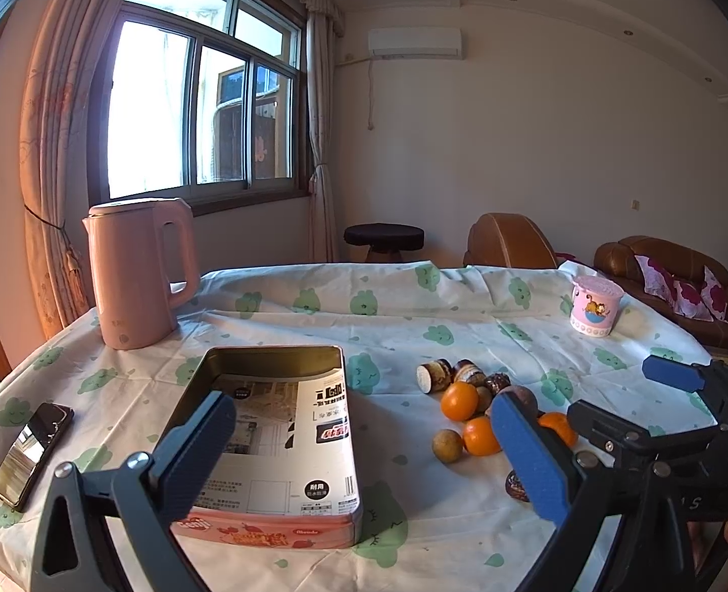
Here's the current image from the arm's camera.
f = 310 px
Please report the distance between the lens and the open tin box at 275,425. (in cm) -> 26.3 cm
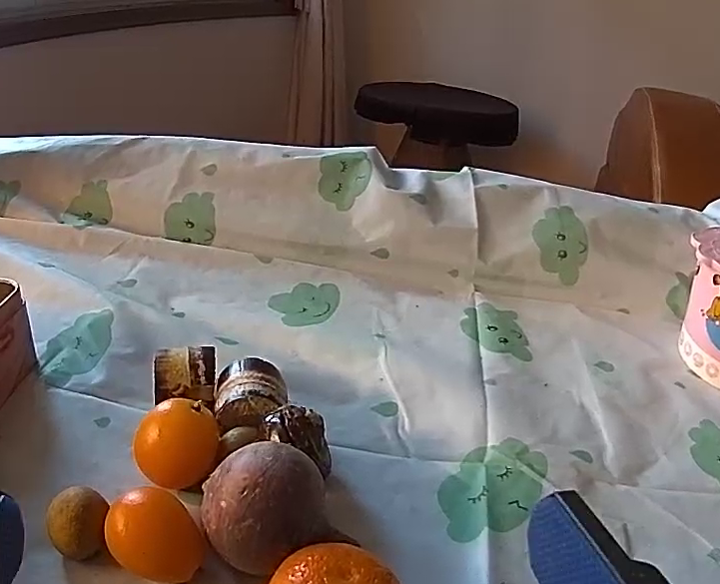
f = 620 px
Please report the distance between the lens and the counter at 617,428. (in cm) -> 31.1 cm
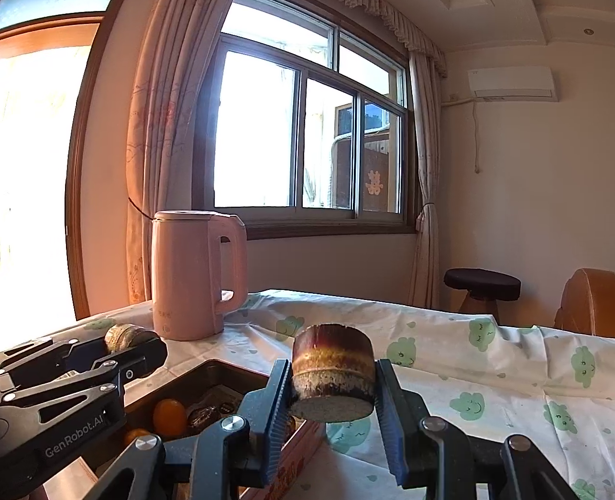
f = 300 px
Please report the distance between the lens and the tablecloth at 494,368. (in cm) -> 30.9 cm
